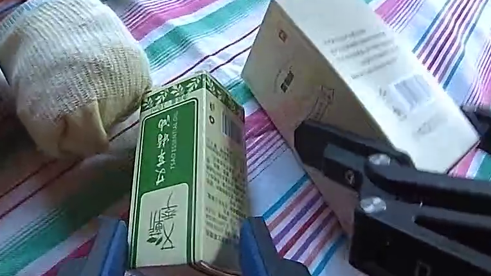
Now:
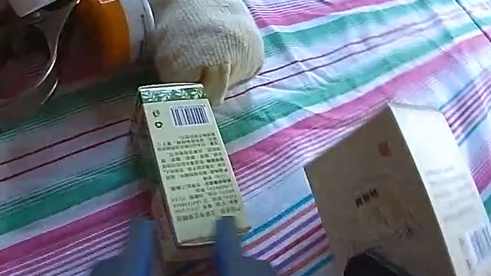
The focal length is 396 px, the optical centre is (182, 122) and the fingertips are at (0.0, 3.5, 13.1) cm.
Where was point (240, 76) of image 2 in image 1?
[119, 108]
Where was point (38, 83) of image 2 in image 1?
out of view
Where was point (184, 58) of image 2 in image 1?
[40, 110]
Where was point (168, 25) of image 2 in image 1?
[21, 71]
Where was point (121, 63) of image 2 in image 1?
out of view
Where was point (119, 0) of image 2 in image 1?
out of view
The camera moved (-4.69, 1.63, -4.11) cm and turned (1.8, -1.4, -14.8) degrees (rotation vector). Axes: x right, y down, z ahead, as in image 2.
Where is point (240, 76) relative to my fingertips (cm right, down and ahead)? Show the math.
Match in image 1: (119, 108)
Lens distortion: small
Corrected for the turn = (119, 108) rotated by (-1.8, 1.4, 14.8) degrees = (133, 106)
Disparity in x = 133 - 240 = -107 px
Pixels from centre = 133 - 182 = -49 px
Depth = (focal length * move right - pixels from centre * move ahead) / disparity = (396 * (-4.69) - (-49) * (-4.11)) / (-107) = (-1857.24 - 201.39) / (-107) = -2058.63 / (-107) = 19.2 cm
Right of the camera = (x - centre x) * depth / focal length = (240 - 182) * 19.2 / 396 = 2.8 cm
Down from the camera = (y - centre y) * depth / focal length = (76 - 122) * 19.2 / 396 = -2.2 cm
From the fingertips = (right, down, depth) - fingertips = (2.8, -2.2, 19.2) - (0.0, 3.5, 13.1) = (2.8, -5.7, 6.1) cm
Between the fingers? no
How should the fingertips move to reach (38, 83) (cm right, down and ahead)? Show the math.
Match in image 1: out of view, so can't triangulate
Depth by eye ≈ 16.7 cm
Right of the camera ≈ -6.4 cm
Down from the camera ≈ -1.7 cm
From the fingertips = (right, down, depth) - fingertips = (-6.4, -1.7, 16.7) - (0.0, 3.5, 13.1) = (-6.4, -5.2, 3.6) cm
Between the fingers? no
